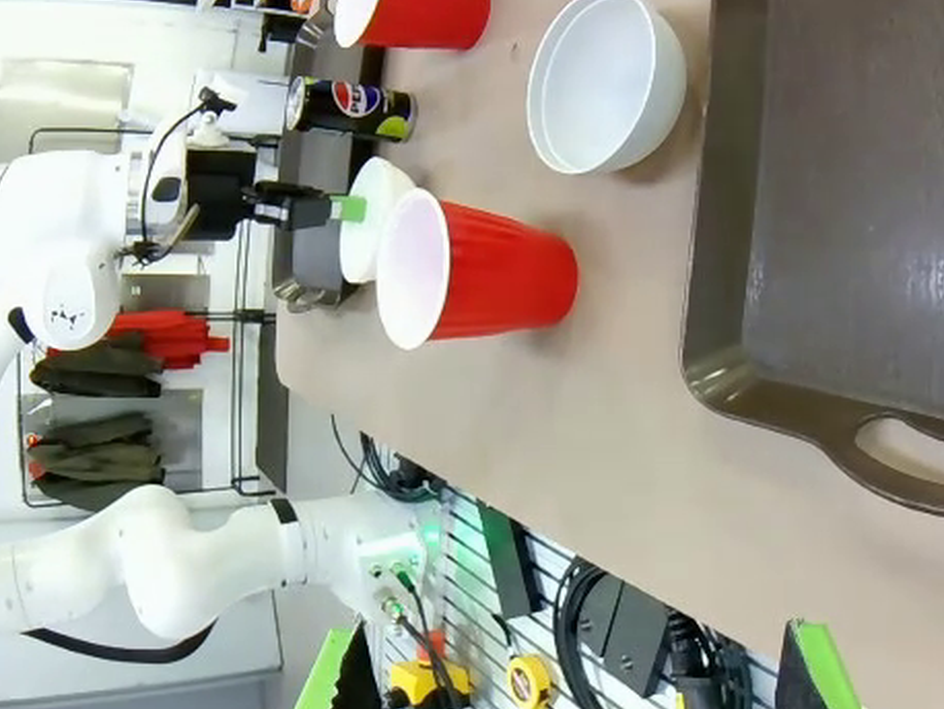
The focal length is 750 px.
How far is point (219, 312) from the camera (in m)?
3.523
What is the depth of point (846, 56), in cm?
30.6
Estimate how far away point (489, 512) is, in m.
0.836
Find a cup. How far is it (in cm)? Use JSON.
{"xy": [462, 271], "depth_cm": 41.4}
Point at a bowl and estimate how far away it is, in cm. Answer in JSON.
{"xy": [609, 64], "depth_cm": 43.2}
